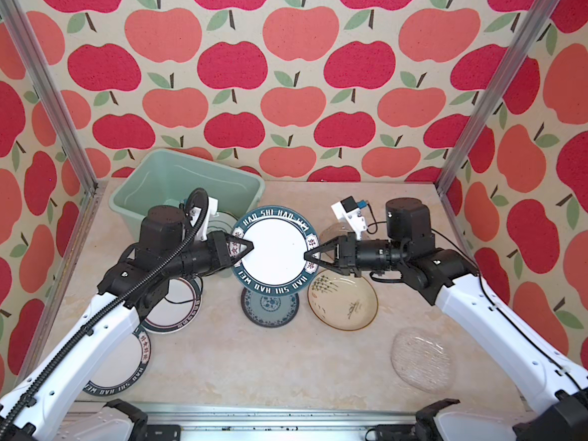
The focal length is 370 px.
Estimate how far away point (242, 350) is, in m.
0.885
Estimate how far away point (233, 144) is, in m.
1.167
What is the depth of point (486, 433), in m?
0.542
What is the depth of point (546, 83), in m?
0.848
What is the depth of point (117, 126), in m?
1.097
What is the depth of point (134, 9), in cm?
86.7
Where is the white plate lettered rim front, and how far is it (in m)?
(130, 362), 0.846 m
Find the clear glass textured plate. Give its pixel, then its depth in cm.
(424, 360), 87.0 cm
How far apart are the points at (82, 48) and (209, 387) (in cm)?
87.5
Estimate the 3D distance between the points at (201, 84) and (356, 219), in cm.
58.2
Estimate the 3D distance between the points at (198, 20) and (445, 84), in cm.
67.6
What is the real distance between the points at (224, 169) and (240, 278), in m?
0.413
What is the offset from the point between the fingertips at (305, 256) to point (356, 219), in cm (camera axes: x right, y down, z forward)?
9.5, -7.4, -1.8
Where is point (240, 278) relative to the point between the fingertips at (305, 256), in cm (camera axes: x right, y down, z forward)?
-12.6, 3.5, -3.6
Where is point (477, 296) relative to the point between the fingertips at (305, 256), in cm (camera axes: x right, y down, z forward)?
20.5, 3.3, -20.8
